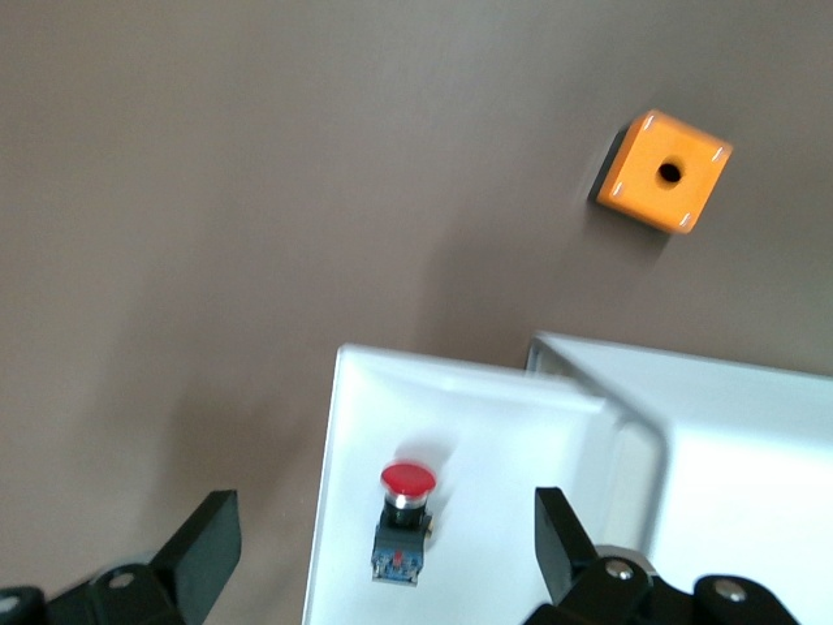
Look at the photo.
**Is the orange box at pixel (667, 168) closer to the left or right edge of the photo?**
right

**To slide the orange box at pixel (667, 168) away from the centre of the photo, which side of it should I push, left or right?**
left

